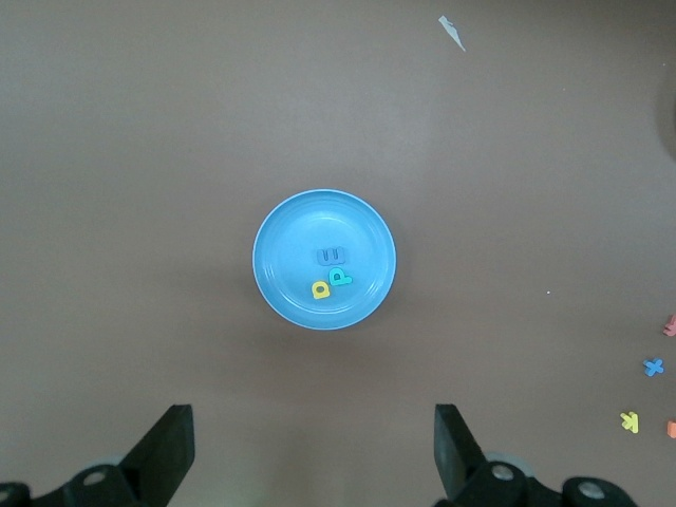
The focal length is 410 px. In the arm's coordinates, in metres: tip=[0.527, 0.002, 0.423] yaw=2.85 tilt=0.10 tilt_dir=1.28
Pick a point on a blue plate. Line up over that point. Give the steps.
Blue plate: at (324, 254)
Where the gripper would land: (333, 244)
Error right in the image ≈ -0.014 m
Error up in the image ≈ -0.014 m
Image right, in the arm's axes = (cos(yaw), sin(yaw)) = (cos(2.85), sin(2.85)) = (-0.958, 0.287)
Image up, in the arm's axes = (-sin(yaw), cos(yaw)) = (-0.287, -0.958)
Move = error right × image right + error up × image up = -0.014 × (-0.958, 0.287) + (-0.014) × (-0.287, -0.958) = (0.017, 0.009) m
Goal = tip + move = (0.527, 0.002) + (0.017, 0.009) = (0.544, 0.011) m
Distance to move = √(0.017² + 0.009²) = 0.019 m
Already lined up (within 0.02 m)? 0.019 < 0.02, so yes
